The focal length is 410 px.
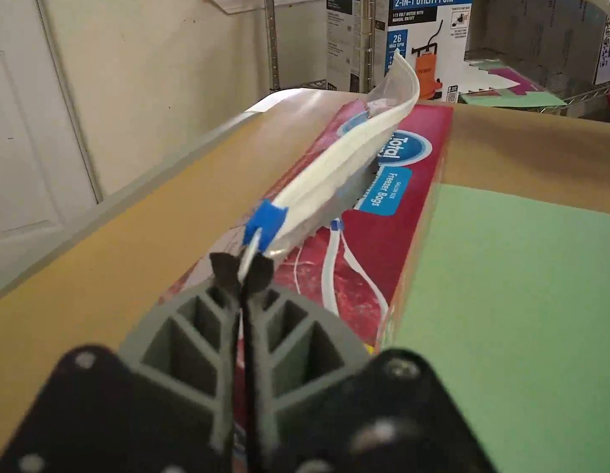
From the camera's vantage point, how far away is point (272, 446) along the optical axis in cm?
6.6

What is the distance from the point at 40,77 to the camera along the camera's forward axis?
0.876 metres

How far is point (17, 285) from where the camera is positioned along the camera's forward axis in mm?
242

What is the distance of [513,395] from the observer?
194 mm

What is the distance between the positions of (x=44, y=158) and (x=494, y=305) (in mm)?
1126

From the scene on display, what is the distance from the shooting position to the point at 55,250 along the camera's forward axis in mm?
265

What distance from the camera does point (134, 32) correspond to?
2.942ft

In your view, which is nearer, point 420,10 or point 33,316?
point 33,316

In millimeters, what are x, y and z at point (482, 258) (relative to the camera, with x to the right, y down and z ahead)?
(114, 15, 273)

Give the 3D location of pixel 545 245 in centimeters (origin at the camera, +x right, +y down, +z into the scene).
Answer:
(16.0, 0.8, 28.0)

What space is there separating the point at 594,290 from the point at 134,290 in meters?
0.276

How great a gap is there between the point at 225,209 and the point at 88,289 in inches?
4.68

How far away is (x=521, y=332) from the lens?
8.79 inches

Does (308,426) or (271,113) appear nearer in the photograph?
(308,426)

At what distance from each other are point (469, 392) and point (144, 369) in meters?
0.166

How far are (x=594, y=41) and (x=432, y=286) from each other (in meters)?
1.185

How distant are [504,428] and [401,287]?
0.074 metres

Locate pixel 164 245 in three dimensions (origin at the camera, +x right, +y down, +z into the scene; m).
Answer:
(-0.097, 0.009, 0.282)

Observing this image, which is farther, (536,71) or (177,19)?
(536,71)

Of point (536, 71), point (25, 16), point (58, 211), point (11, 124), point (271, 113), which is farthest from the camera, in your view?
point (536, 71)

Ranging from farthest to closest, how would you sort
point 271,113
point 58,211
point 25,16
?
point 58,211 → point 25,16 → point 271,113

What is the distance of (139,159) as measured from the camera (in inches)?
42.97

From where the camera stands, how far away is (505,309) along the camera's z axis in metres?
0.237
